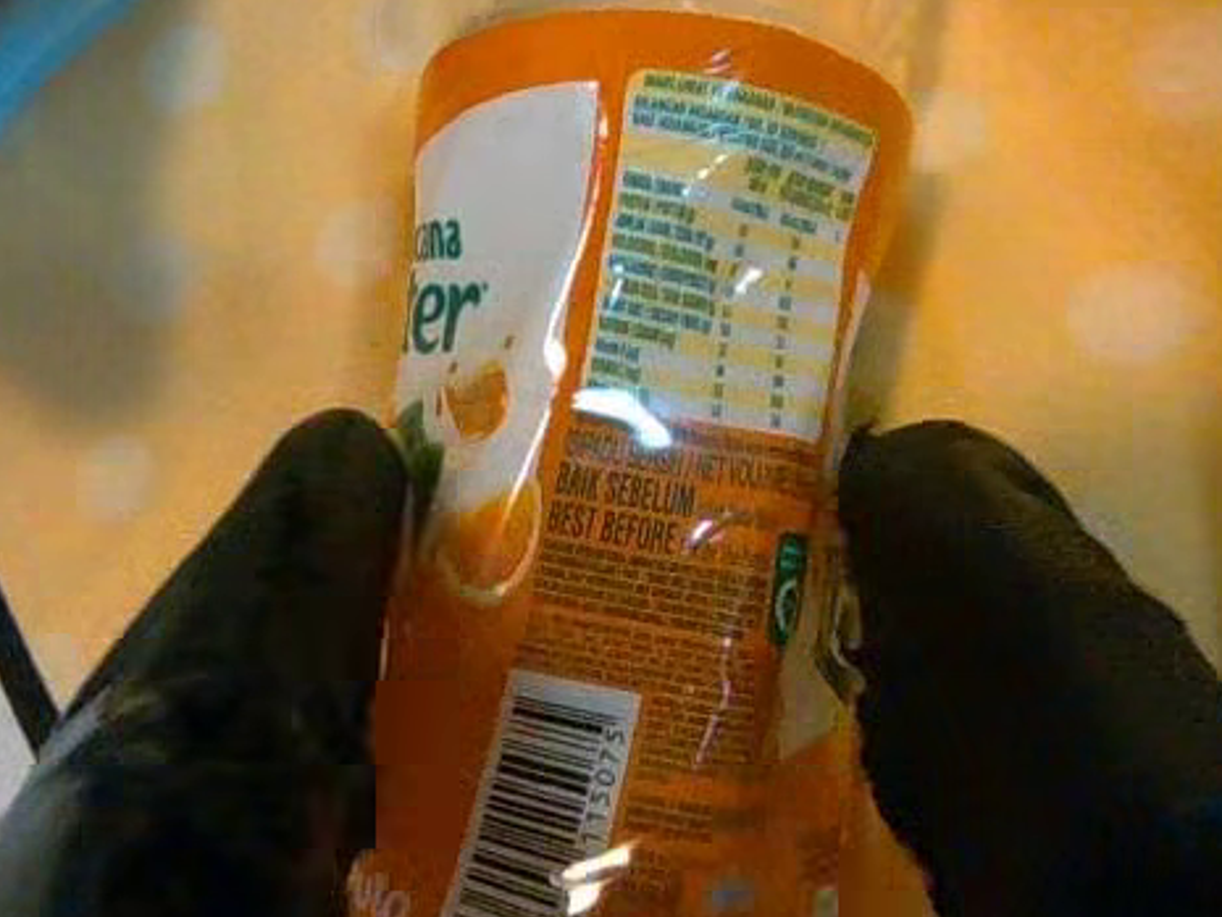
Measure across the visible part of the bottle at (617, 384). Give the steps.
Physical span ≈ 4.2 cm
Edge pixels: (401, 367), (838, 403)
Apparent span = √((838 − 401)² + (403 − 367)²) = 438 px
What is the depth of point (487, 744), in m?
0.091
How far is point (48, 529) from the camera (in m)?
0.146
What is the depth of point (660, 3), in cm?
10.0
